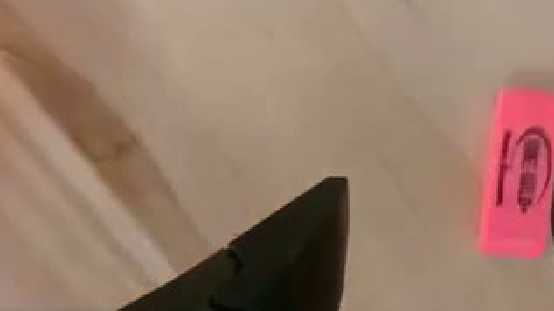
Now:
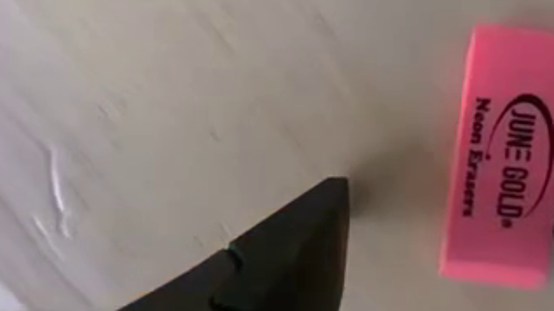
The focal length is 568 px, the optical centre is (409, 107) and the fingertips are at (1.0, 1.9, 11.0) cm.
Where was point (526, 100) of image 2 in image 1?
[534, 131]
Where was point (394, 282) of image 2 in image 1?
[447, 254]
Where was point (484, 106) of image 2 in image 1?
[509, 136]
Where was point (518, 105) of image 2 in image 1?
[529, 134]
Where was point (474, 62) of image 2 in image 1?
[502, 108]
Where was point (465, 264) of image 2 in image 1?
[497, 240]
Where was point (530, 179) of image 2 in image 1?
[537, 180]
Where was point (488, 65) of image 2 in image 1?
[510, 110]
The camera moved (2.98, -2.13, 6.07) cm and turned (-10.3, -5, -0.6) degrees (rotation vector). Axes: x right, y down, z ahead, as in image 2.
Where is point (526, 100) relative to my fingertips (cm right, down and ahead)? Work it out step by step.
In image 1: (534, 131)
Lens distortion: small
Without the rotation = (534, 131) rotated by (10.3, 5, 0.6) degrees = (589, 29)
Shift in y = 29 - 100 = -71 px
Pixels from centre = 29 - 107 = -78 px
Depth = (focal length * move down - pixels from centre * move ahead) / shift = (568 * (-2.13) - (-78) * 6.07) / (-71) = (-1209.84 - (-473.46)) / (-71) = -736.38 / (-71) = 10.4 cm
Right of the camera = (x - centre x) * depth / focal length = (526 - 409) * 10.4 / 568 = 2.1 cm
Down from the camera = (y - centre y) * depth / focal length = (100 - 107) * 10.4 / 568 = -0.1 cm
From the fingertips = (right, down, depth) - fingertips = (2.1, -0.1, 10.4) - (1.0, 1.9, 11.0) = (1.1, -2.0, -0.6) cm
If I closed now, would that point be between the fingertips? no
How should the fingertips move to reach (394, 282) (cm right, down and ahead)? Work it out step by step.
In image 1: (447, 254)
Lens distortion: small
Without the rotation = (447, 254) rotated by (10.3, 5, 0.6) degrees = (494, 150)
Shift in y = 150 - 282 = -132 px
Pixels from centre = 150 - 107 = 43 px
Depth = (focal length * move down - pixels from centre * move ahead) / shift = (568 * (-2.13) - 43 * 6.07) / (-132) = (-1209.84 - 261.01) / (-132) = -1470.85 / (-132) = 11.1 cm
Right of the camera = (x - centre x) * depth / focal length = (394 - 409) * 11.1 / 568 = -0.3 cm
Down from the camera = (y - centre y) * depth / focal length = (282 - 107) * 11.1 / 568 = 3.4 cm
From the fingertips = (right, down, depth) - fingertips = (-0.3, 3.4, 11.1) - (1.0, 1.9, 11.0) = (-1.3, 1.5, 0.1) cm
If I closed now, would that point be between the fingertips? maybe
